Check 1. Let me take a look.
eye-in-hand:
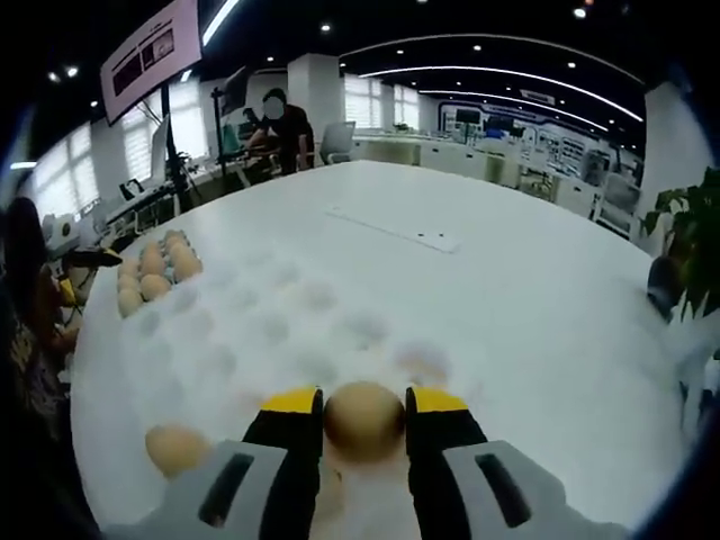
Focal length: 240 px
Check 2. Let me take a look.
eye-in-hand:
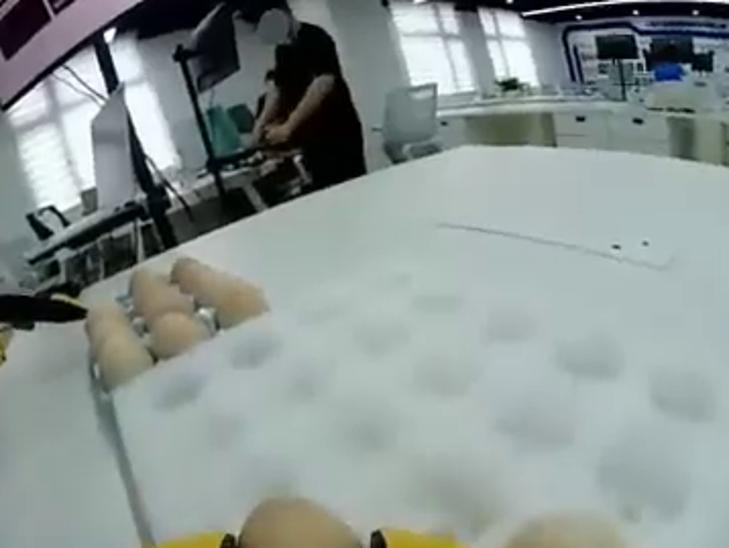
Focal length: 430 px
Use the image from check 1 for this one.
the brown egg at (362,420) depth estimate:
0.09 m.
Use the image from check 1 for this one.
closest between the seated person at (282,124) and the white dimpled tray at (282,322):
The white dimpled tray.
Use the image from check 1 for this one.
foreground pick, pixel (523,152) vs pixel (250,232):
Pixel (250,232).
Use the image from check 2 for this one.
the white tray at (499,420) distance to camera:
0.17 m.
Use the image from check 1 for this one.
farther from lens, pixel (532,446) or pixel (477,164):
Pixel (477,164).
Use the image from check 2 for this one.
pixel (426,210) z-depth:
0.61 m.
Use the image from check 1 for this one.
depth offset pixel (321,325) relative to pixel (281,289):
-0.03 m.
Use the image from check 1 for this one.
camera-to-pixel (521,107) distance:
3.33 m.
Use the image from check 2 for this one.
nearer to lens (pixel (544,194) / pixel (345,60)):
Pixel (544,194).
